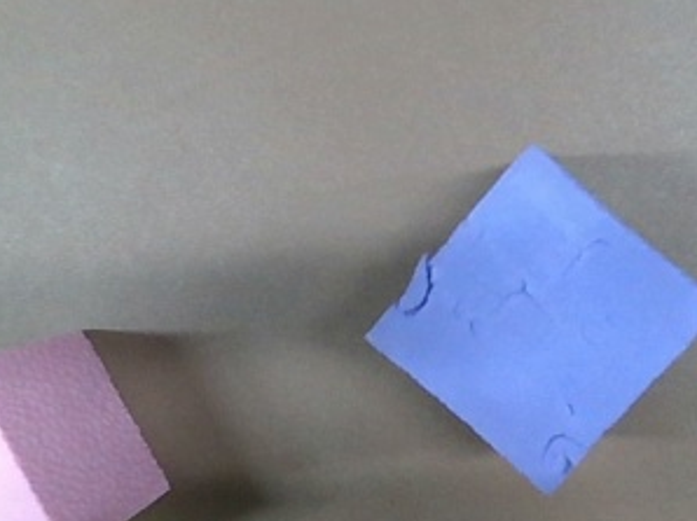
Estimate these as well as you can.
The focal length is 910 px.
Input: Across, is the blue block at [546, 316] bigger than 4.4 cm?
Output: Yes.
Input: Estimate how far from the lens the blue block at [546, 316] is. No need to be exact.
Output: Somewhere near 21 cm.
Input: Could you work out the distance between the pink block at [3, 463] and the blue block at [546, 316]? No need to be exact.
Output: Somewhere around 15 cm.
